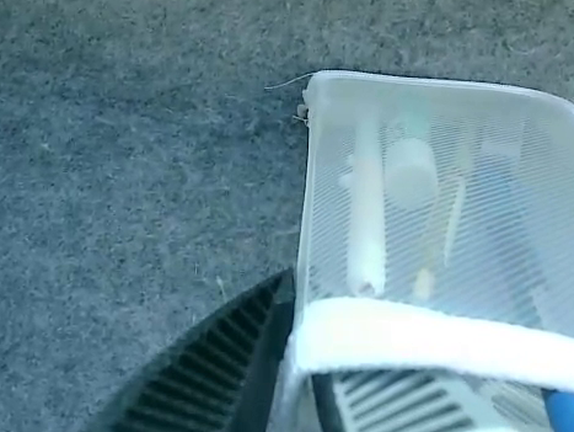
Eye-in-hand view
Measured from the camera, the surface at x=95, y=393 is 25.4 cm away.
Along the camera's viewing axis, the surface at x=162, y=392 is 9.1 cm out.
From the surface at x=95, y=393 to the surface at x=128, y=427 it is 18.7 cm.
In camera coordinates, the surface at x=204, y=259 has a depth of 25.6 cm.
